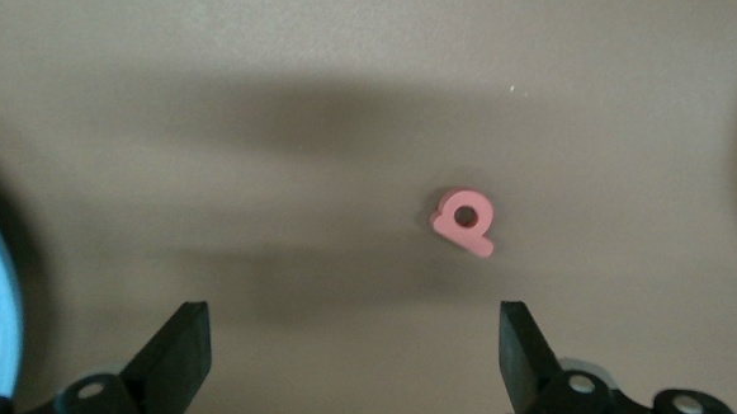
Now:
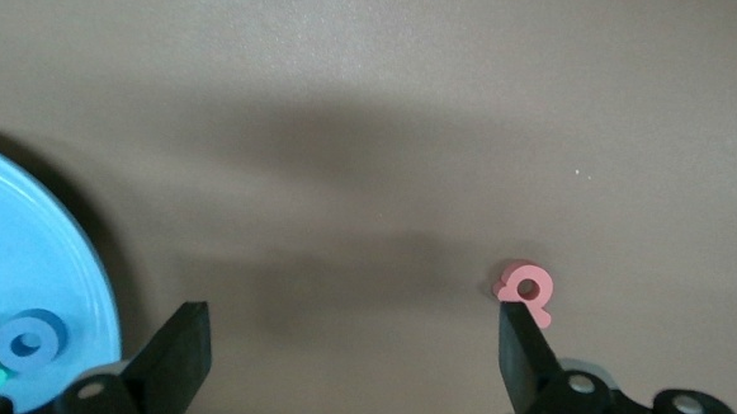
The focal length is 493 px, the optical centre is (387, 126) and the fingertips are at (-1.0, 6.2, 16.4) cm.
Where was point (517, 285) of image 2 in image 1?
[454, 212]
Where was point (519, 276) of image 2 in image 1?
[456, 203]
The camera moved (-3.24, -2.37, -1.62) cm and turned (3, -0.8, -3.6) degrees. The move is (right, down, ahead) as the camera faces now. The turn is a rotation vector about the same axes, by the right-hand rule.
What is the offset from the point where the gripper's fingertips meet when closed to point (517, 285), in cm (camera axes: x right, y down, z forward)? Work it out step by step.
Match in image 1: (454, 212)
Lens distortion: small
Without the rotation = (454, 212) rotated by (-3, 0.8, 3.6) degrees = (455, 243)
Parallax in x = 455 - 517 = -62 px
Pixels from centre = 455 - 387 = 68 px
Depth = (focal length * move right - pixels from centre * move ahead) / parallax = (493 * (-3.24) - 68 * (-1.62)) / (-62) = (-1597.32 - (-110.16)) / (-62) = -1487.16 / (-62) = 24.0 cm
Right of the camera = (x - centre x) * depth / focal length = (517 - 387) * 24.0 / 493 = 6.3 cm
Down from the camera = (y - centre y) * depth / focal length = (285 - 126) * 24.0 / 493 = 7.7 cm
From the fingertips = (right, down, depth) - fingertips = (6.3, 7.7, 24.0) - (-1.0, 6.2, 16.4) = (7.3, 1.5, 7.6) cm
Would closing now pinch that exact spot? no
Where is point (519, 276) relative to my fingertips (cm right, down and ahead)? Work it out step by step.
Match in image 1: (456, 203)
Lens distortion: small
Without the rotation = (456, 203) rotated by (-3, 0.8, 3.6) degrees = (458, 234)
Parallax in x = 458 - 519 = -61 px
Pixels from centre = 458 - 387 = 71 px
Depth = (focal length * move right - pixels from centre * move ahead) / parallax = (493 * (-3.24) - 71 * (-1.62)) / (-61) = (-1597.32 - (-115.02)) / (-61) = -1482.3 / (-61) = 24.3 cm
Right of the camera = (x - centre x) * depth / focal length = (519 - 387) * 24.3 / 493 = 6.5 cm
Down from the camera = (y - centre y) * depth / focal length = (276 - 126) * 24.3 / 493 = 7.4 cm
From the fingertips = (right, down, depth) - fingertips = (6.5, 7.4, 24.3) - (-1.0, 6.2, 16.4) = (7.5, 1.2, 7.9) cm
Would closing now pinch that exact spot? no
